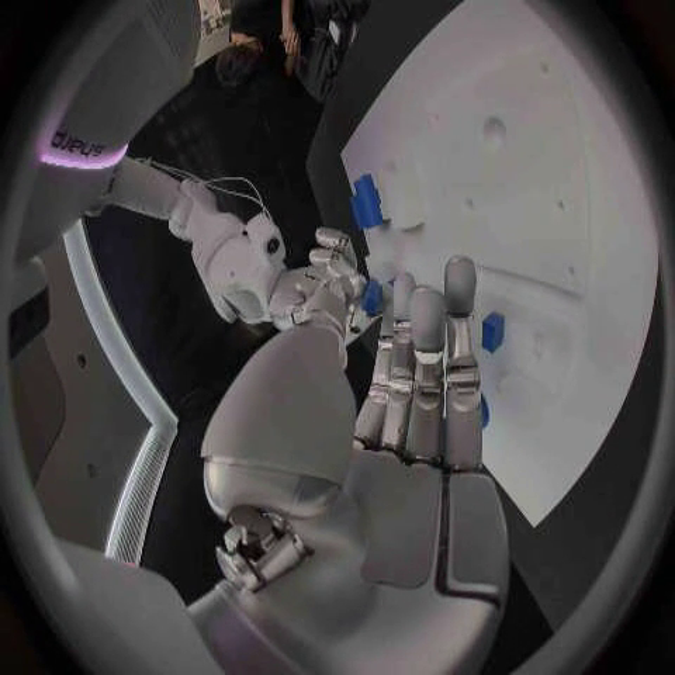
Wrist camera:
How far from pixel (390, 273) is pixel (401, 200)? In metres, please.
0.133 metres
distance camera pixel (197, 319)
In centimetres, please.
130.7 centimetres
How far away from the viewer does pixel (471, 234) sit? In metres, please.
0.125 metres
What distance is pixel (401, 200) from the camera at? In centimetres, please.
17.6 centimetres
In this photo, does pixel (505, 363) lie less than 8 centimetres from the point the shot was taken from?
no
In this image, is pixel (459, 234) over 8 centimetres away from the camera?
yes
